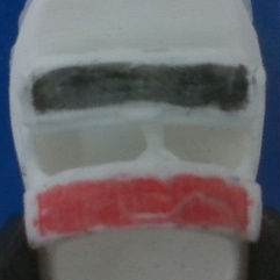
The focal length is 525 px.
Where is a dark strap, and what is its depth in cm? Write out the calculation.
Pixel: (141, 90)
Opposite edges: (29, 89), (249, 84)
Size in pixels = sqrt((249 - 29)^2 + (89 - 84)^2) = 220 px
Actual size ≈ 4.0 cm
Depth = focal length * actual size / size in pixels = 525 * 4.0 / 220 = 9.5 cm
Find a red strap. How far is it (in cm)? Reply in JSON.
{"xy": [143, 208], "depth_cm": 8.9}
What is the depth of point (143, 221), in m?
0.089
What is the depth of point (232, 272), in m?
0.097
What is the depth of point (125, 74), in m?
0.093
